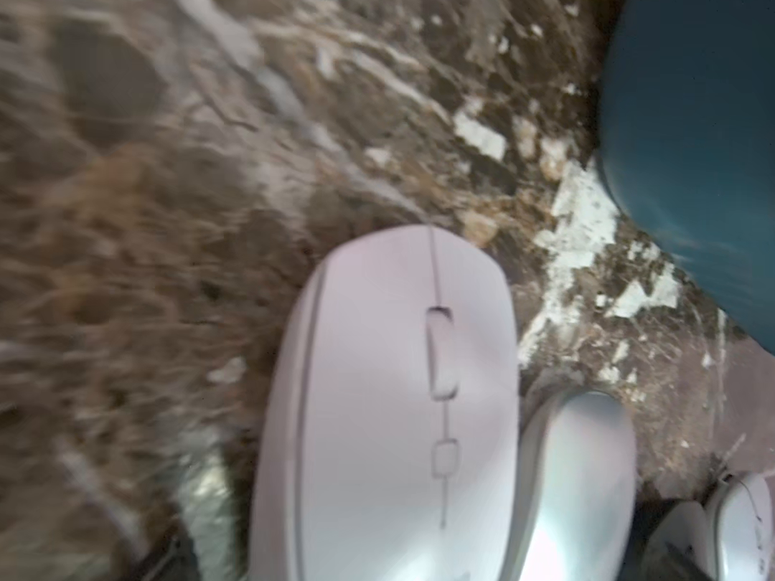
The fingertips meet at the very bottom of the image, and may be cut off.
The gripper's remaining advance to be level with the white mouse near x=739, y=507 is 11.1 centimetres.
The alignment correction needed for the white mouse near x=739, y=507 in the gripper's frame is 16.6 centimetres to the right and 11.5 centimetres down.
